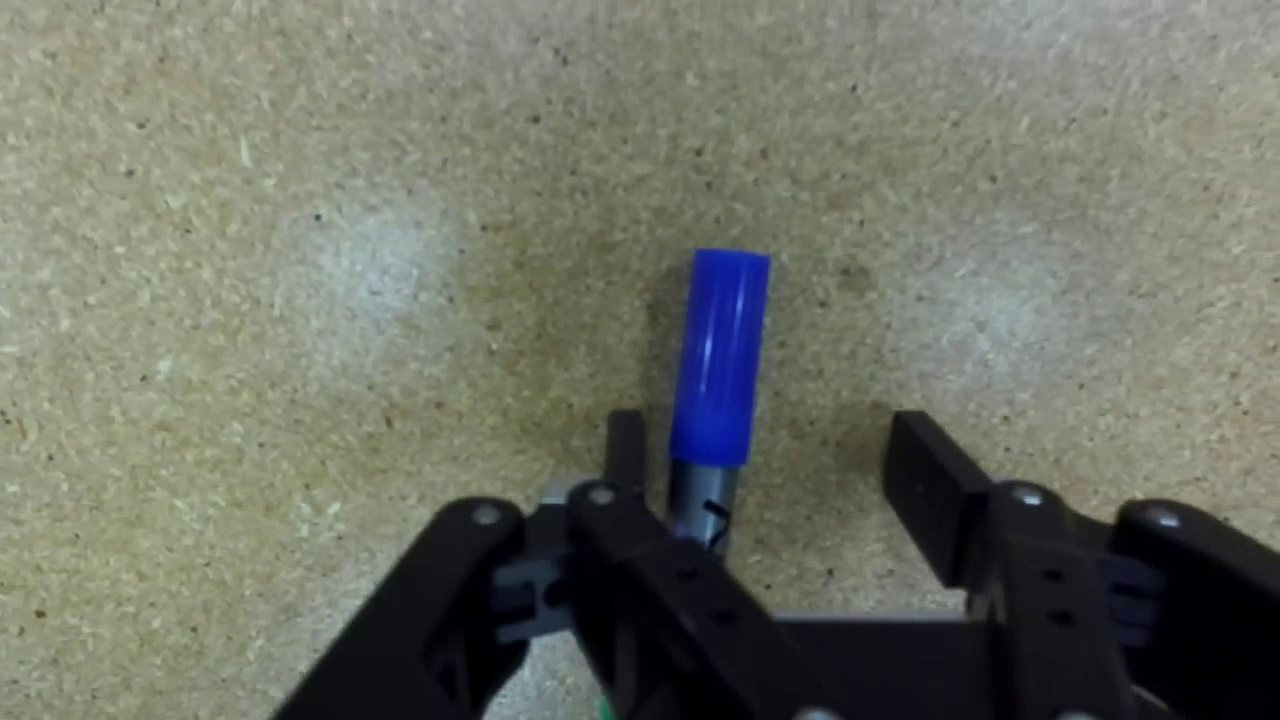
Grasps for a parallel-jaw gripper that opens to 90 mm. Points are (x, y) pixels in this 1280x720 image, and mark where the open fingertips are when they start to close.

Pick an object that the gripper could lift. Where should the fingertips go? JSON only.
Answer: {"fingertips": [[624, 383], [792, 399]]}

